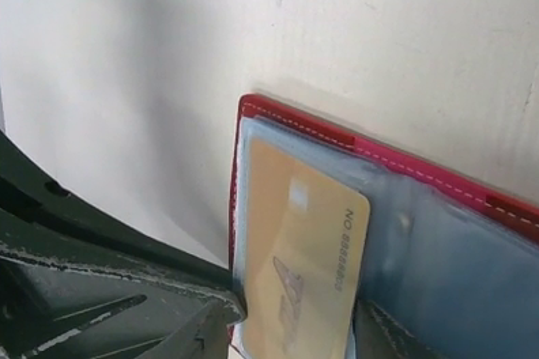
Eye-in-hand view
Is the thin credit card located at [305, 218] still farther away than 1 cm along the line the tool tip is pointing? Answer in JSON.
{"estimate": true}
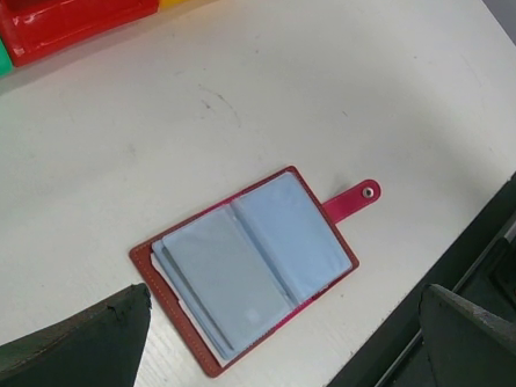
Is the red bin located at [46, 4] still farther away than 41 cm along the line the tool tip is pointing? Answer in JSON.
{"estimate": false}
